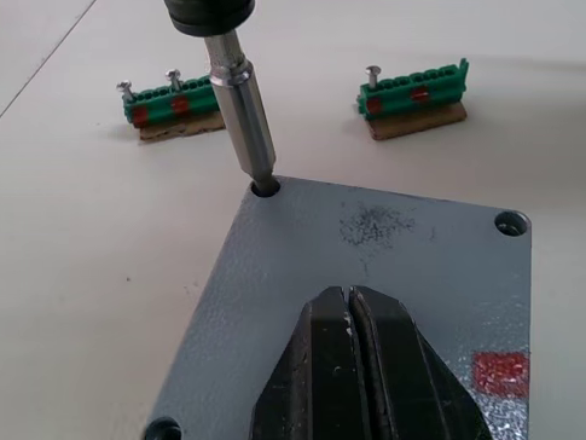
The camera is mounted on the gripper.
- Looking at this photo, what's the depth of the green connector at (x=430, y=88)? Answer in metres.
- 0.206 metres
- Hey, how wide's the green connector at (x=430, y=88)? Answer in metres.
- 0.015 metres
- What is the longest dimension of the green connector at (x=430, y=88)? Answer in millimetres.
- 48 millimetres
